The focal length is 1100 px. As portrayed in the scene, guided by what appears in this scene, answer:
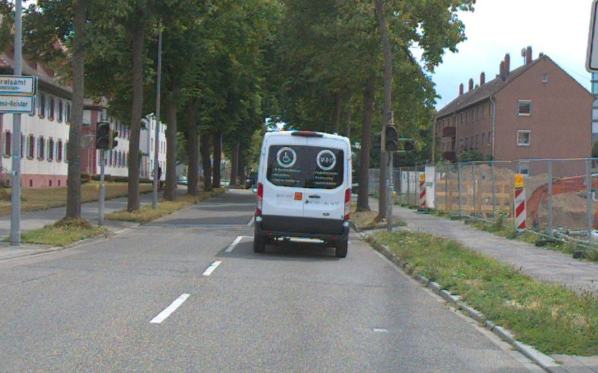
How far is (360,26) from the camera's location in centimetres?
3654

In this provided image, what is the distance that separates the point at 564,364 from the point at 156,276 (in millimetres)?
8815

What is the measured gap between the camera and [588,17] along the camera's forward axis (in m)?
10.9

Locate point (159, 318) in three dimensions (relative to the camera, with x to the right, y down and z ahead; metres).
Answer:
(-1.50, 1.35, 11.91)

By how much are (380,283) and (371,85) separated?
26992 millimetres

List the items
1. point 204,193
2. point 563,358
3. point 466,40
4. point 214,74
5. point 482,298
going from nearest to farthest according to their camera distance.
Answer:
point 563,358 → point 482,298 → point 466,40 → point 214,74 → point 204,193

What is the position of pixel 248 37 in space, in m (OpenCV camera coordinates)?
(-2.72, -7.73, 60.34)

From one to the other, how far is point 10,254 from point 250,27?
42.3 meters

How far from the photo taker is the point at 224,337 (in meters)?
10.7

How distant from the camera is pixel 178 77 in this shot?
169 feet

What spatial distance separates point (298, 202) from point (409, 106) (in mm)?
22624

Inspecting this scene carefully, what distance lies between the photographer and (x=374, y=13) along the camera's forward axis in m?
36.5

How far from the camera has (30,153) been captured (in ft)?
255

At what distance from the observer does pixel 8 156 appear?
235 ft

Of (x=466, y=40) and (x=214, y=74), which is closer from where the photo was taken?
(x=466, y=40)

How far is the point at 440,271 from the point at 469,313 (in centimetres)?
404

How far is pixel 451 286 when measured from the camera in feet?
54.0

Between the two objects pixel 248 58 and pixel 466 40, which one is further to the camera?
pixel 248 58

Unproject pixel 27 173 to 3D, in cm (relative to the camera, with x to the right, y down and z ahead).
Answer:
(-1859, -82, 7641)

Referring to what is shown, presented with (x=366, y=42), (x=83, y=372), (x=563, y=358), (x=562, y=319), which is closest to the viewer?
(x=83, y=372)

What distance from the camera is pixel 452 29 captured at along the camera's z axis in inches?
1684

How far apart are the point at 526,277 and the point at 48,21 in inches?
931

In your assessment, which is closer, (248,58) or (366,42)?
(366,42)
